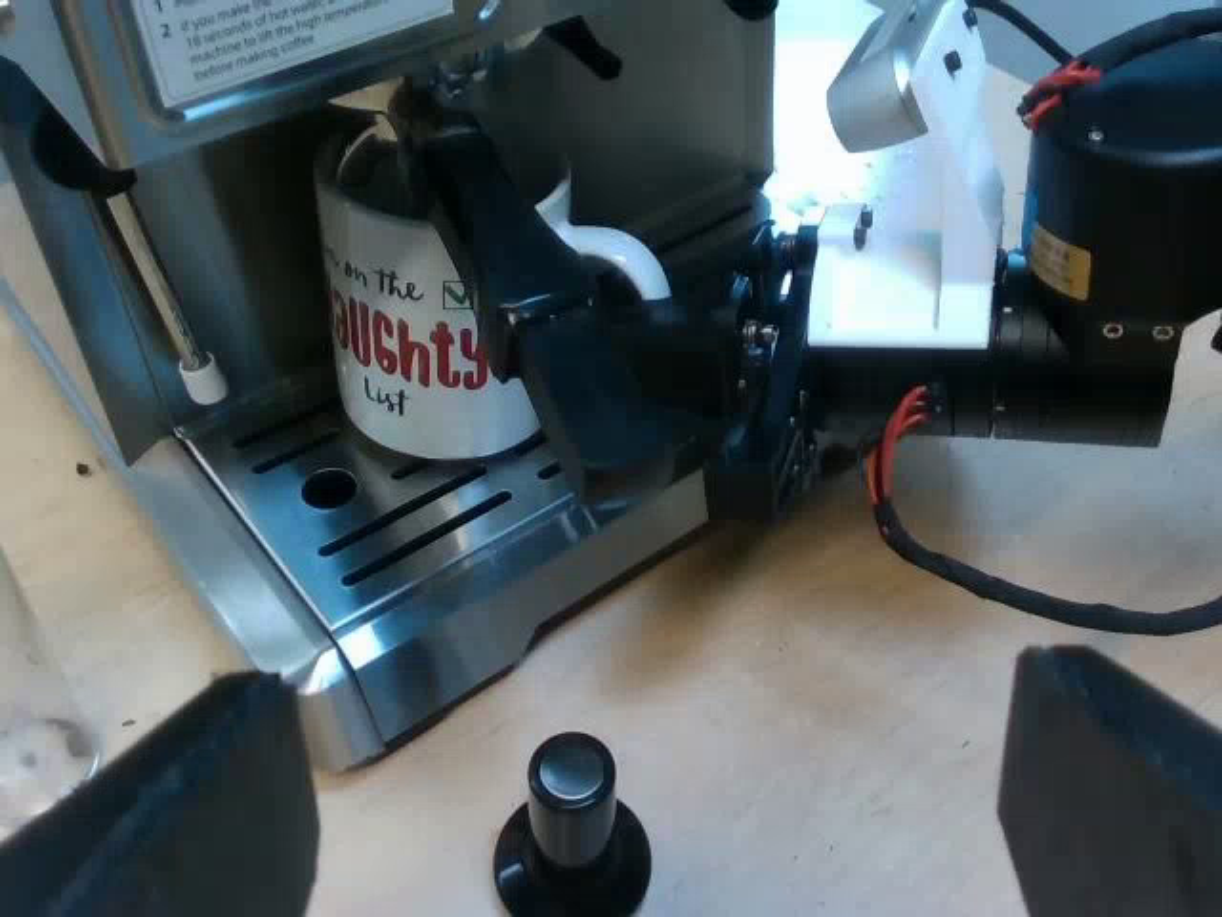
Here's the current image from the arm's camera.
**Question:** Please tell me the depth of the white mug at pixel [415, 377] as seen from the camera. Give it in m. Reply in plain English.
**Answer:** The white mug at pixel [415, 377] is at a depth of 0.372 metres.

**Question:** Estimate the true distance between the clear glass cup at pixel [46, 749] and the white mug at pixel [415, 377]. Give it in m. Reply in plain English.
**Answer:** The actual distance between the clear glass cup at pixel [46, 749] and the white mug at pixel [415, 377] is close to 0.163 metres.

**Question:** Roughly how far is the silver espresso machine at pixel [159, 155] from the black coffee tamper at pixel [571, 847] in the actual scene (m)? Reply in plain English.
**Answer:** The distance separating the silver espresso machine at pixel [159, 155] and the black coffee tamper at pixel [571, 847] is roughly 0.211 metres.

